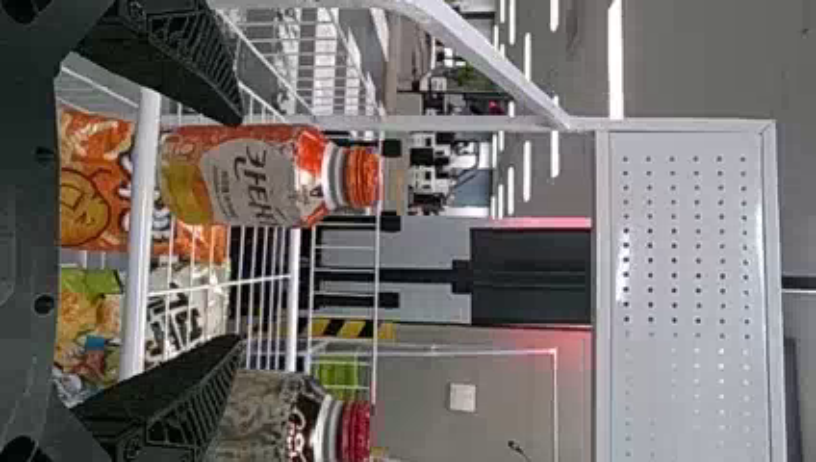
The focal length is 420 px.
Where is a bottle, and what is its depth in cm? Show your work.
Pixel: (251, 176)
Opposite edges: (270, 126), (270, 224)
Apparent size = 224 - 126 = 98 px
Actual size: about 6.1 cm
Depth = focal length * actual size / apparent size = 420 * 6.1 / 98 = 26.1 cm
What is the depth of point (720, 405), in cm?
43.9
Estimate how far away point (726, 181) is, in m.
0.450
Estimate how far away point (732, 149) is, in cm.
45.1
